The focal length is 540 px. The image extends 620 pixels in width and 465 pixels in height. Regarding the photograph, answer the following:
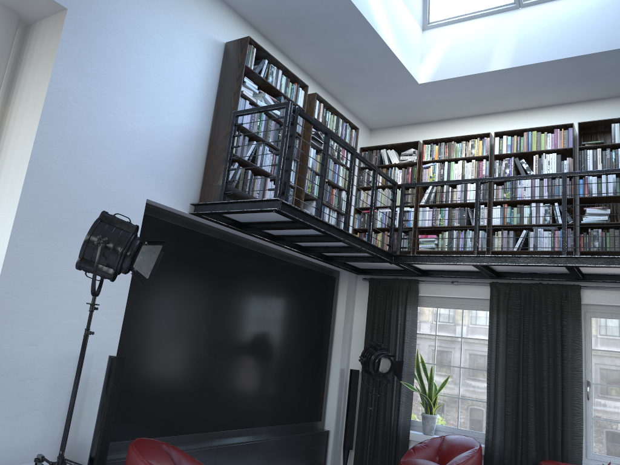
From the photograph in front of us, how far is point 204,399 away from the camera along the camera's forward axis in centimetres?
489

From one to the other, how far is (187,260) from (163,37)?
1923 millimetres

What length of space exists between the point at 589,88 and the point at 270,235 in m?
3.86

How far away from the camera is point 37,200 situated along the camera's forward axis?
3521mm

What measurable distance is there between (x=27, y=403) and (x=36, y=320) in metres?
0.52

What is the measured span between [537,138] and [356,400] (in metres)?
3.78

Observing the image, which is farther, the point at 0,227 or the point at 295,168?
the point at 295,168

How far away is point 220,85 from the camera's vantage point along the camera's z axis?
500 centimetres

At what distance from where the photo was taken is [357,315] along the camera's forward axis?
704cm

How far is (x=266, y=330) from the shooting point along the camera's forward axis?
569 cm

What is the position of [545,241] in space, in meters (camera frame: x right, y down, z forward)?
(2.54, 0.33, 5.79)

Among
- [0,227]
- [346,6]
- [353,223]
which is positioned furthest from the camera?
[353,223]

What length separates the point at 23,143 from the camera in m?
3.58

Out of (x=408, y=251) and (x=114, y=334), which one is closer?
(x=114, y=334)

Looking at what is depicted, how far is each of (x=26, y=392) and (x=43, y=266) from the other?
799 millimetres

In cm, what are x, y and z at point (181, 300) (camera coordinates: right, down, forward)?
(-113, 78, 469)

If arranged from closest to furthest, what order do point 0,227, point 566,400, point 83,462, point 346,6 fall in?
point 0,227, point 83,462, point 346,6, point 566,400

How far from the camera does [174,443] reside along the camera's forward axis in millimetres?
4560

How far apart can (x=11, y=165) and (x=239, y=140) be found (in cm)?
189

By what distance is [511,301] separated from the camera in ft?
19.5

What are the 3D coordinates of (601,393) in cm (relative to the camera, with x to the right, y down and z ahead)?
(299, 187, 550)

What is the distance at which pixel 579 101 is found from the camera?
6225 millimetres
